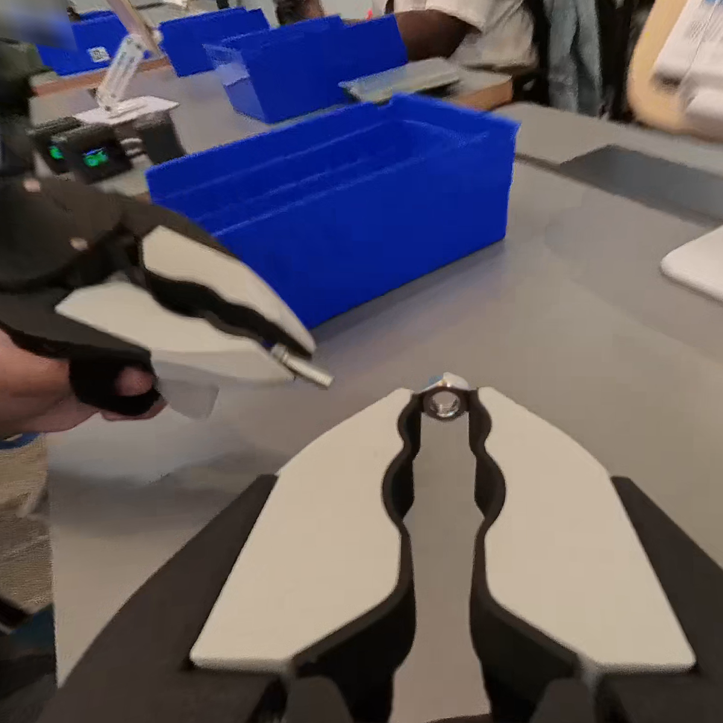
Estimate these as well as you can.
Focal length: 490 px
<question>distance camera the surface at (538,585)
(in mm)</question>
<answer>65 mm</answer>
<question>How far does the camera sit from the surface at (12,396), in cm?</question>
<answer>27.2 cm</answer>
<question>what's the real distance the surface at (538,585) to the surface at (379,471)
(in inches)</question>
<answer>1.5 in</answer>
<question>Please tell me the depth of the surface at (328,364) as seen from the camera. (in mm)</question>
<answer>401 mm</answer>
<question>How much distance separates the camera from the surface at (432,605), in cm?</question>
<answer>22.2 cm</answer>
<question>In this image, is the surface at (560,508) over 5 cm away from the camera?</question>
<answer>yes</answer>
